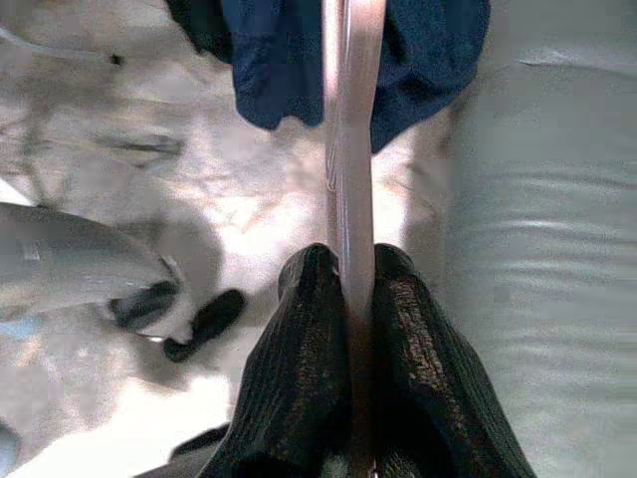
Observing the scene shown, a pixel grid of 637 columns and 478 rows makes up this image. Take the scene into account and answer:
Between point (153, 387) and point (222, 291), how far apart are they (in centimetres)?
22.7

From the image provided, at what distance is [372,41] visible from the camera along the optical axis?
71 millimetres

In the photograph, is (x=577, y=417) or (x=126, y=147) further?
(x=126, y=147)

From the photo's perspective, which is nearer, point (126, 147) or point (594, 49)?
point (594, 49)

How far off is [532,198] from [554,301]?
10.6 cm

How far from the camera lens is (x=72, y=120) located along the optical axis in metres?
1.06

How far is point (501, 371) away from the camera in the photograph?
1.172ft

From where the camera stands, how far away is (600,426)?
32.5 cm

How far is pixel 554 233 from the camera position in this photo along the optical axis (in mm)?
393

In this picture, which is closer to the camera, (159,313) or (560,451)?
(560,451)

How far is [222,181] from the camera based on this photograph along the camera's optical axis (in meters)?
0.93

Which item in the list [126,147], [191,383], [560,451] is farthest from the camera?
[126,147]

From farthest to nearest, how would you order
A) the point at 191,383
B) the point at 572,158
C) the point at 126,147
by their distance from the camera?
the point at 126,147, the point at 191,383, the point at 572,158

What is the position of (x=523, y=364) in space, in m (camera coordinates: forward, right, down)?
(0.353, 0.183, 0.114)

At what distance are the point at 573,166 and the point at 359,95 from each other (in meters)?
0.43

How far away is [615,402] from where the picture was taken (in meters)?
0.33

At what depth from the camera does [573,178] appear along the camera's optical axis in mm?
412

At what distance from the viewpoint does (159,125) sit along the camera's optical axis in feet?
3.33

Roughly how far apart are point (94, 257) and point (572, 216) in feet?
1.57

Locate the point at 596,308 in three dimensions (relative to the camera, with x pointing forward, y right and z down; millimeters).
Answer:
(364, 258, 66)

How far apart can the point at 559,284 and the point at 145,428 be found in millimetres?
744

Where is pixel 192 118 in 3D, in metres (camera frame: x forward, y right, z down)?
(1.012, -0.314, -0.301)

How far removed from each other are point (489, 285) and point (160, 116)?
921 millimetres
